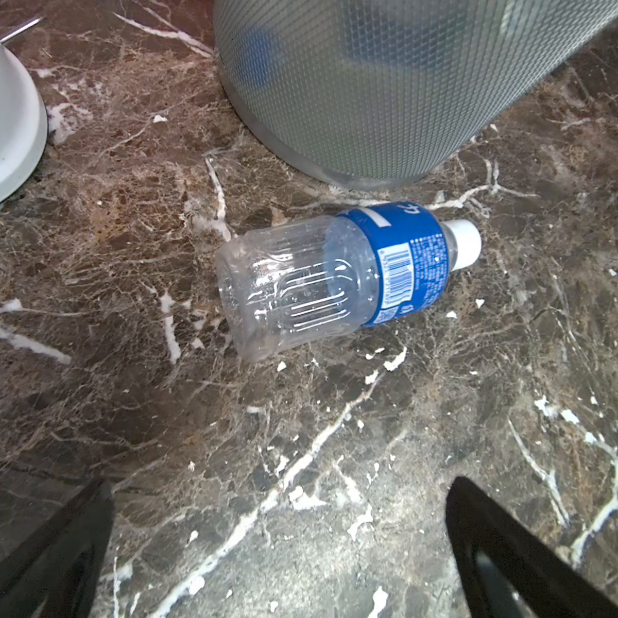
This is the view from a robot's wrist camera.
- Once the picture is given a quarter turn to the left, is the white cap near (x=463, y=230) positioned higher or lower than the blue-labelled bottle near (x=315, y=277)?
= higher
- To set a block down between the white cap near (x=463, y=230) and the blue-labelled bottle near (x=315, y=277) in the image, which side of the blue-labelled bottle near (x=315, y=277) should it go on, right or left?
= right
